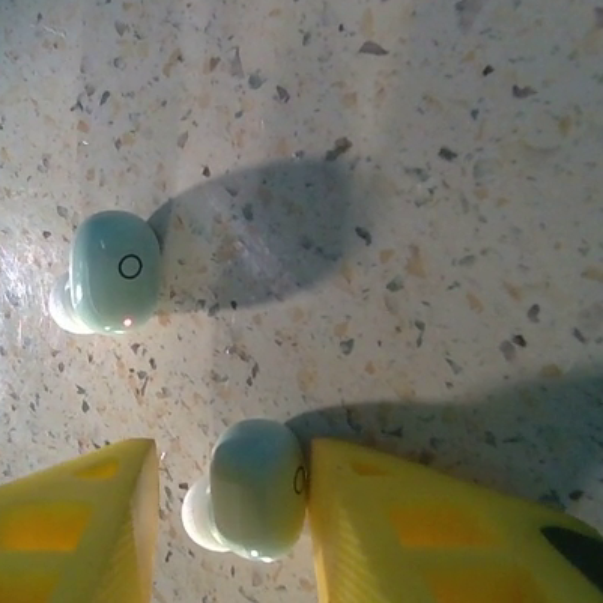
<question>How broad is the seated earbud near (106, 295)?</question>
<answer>1.6 centimetres</answer>
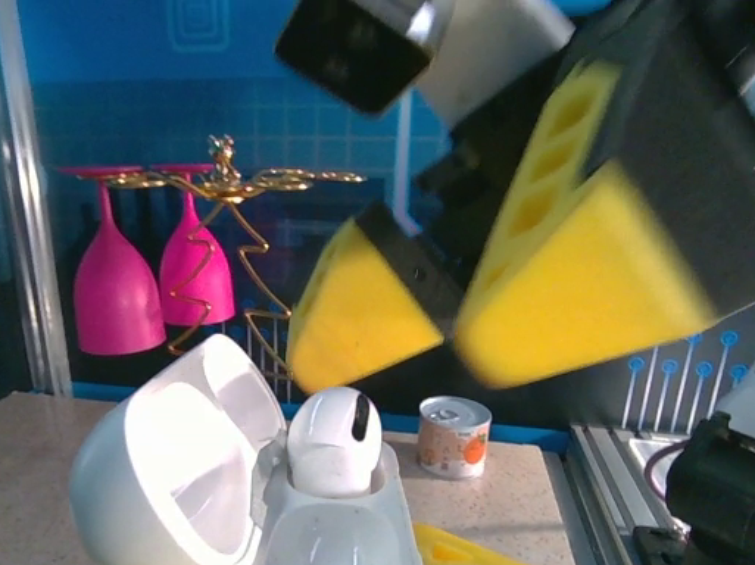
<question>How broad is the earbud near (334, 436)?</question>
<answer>1.4 centimetres</answer>
